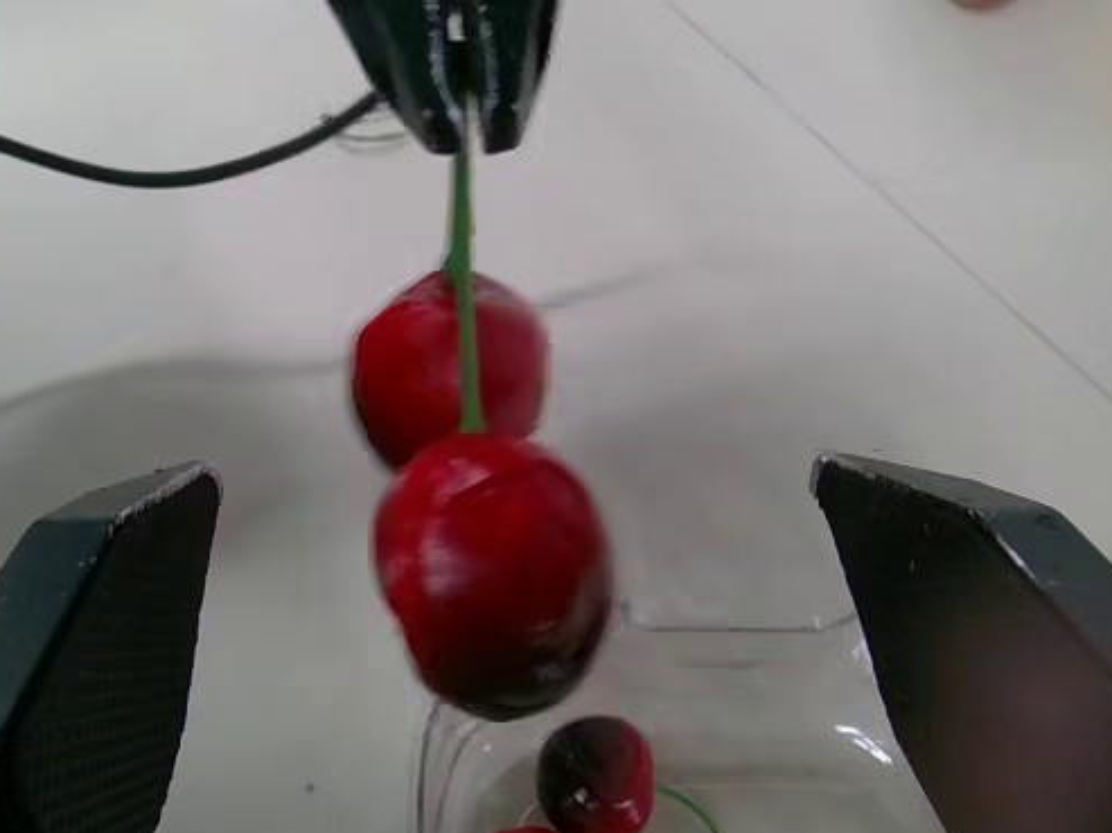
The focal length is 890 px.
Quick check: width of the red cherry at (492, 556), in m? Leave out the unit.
0.021
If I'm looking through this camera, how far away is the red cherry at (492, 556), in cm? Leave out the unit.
8.0
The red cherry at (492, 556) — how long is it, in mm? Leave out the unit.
30
